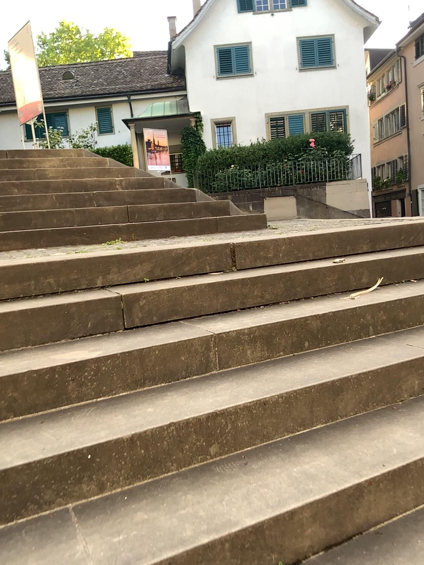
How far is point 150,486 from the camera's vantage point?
1.33 m

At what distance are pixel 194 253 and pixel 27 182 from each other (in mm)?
2704

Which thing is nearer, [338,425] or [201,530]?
[201,530]

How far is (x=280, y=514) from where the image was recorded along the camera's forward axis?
1.16 meters

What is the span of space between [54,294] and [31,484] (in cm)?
101

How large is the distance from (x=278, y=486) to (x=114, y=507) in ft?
1.40

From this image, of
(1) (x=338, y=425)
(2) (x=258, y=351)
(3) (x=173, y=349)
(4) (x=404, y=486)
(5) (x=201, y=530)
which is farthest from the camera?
(2) (x=258, y=351)

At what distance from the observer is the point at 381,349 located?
6.42 feet

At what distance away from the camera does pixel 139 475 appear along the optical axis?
53.4 inches

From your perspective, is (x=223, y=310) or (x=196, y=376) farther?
(x=223, y=310)

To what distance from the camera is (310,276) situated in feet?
7.97

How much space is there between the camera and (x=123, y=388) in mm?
1660

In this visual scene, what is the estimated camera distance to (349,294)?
7.65ft

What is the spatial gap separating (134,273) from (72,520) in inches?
49.3

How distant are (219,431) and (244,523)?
37 cm

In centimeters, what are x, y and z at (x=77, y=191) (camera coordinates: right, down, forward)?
(-123, -83, 444)

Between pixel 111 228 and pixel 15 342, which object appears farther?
pixel 111 228

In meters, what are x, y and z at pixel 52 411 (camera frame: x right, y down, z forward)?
(-0.50, 0.41, 1.53)

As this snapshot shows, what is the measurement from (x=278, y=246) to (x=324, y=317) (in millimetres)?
718

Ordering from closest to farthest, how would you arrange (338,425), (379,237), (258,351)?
(338,425) → (258,351) → (379,237)

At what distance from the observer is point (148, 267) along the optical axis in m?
2.33

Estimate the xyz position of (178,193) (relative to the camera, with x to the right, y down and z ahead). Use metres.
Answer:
(-0.33, -0.86, 4.72)

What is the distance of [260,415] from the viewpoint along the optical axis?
153 cm
